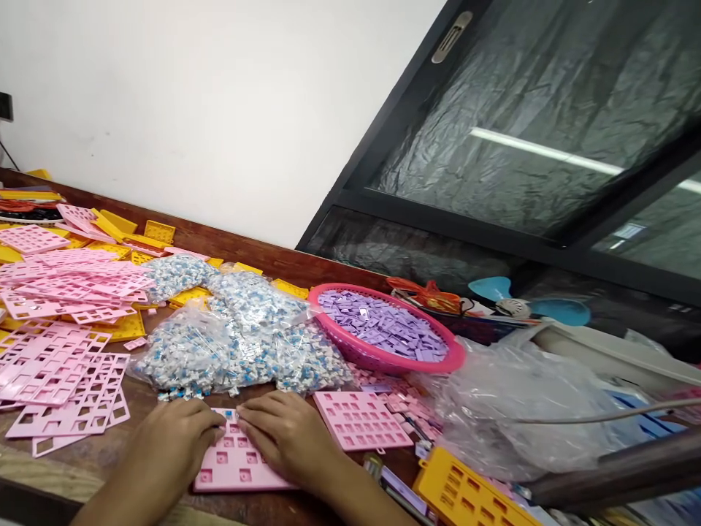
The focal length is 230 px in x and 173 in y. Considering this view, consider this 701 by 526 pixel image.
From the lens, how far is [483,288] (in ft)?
3.444

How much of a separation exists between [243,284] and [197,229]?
1.190 ft

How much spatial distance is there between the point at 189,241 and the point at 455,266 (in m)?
1.013

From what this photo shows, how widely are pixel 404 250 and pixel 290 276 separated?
44.9cm

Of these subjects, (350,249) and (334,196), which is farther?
(350,249)

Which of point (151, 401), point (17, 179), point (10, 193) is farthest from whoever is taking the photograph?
point (17, 179)

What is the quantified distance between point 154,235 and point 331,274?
65.9 centimetres

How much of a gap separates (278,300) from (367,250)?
583mm

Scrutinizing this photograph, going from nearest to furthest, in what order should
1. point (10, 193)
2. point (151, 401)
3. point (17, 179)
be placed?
1. point (151, 401)
2. point (10, 193)
3. point (17, 179)

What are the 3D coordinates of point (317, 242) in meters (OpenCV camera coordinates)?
(-0.129, -0.120, 1.045)

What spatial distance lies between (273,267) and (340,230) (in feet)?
1.265

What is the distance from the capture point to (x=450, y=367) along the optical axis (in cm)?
60.5

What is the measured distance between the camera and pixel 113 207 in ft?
1.782

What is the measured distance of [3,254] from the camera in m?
0.229

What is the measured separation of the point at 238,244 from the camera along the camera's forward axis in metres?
0.713

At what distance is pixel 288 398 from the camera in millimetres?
328

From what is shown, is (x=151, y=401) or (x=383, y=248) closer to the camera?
(x=151, y=401)

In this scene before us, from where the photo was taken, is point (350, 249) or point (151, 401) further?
point (350, 249)

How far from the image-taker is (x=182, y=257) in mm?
535

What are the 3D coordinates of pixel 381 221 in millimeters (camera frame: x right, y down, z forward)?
(101, -204, 993)

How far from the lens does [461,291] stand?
1.174 m

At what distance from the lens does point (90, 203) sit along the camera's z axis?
516 millimetres

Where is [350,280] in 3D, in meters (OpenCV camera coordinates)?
(-0.002, 0.080, 0.908)
